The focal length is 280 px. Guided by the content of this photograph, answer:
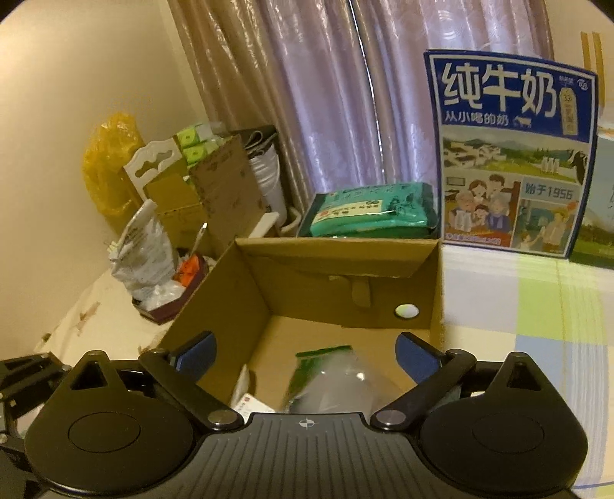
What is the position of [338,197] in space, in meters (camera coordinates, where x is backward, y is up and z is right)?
(-0.504, 0.121, 0.058)

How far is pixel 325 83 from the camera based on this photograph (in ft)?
3.74

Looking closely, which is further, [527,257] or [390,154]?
[390,154]

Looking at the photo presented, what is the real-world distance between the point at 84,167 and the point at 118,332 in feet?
2.56

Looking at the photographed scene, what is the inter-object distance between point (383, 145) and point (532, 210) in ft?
3.47

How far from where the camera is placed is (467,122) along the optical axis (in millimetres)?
265

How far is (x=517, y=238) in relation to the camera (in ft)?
1.07

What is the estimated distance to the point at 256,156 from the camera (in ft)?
3.99

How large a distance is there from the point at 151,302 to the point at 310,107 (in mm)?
1111

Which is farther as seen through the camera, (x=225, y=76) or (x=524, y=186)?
(x=225, y=76)

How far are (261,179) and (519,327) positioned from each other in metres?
1.22

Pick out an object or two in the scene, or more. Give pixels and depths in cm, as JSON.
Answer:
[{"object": "green packet", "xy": [372, 210], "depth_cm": 41.5}, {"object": "yellow plastic bag", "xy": [111, 161], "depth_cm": 97.4}, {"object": "checked tablecloth", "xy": [537, 307], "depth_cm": 26.9}]

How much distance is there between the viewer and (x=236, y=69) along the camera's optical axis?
1247mm

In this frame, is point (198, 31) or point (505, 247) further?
point (198, 31)

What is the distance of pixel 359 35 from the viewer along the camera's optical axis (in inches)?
35.75

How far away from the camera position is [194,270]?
89.1 centimetres

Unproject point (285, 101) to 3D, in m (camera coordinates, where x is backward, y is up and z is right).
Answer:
(-1.221, 0.786, -0.099)

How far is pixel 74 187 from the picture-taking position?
3.276 feet
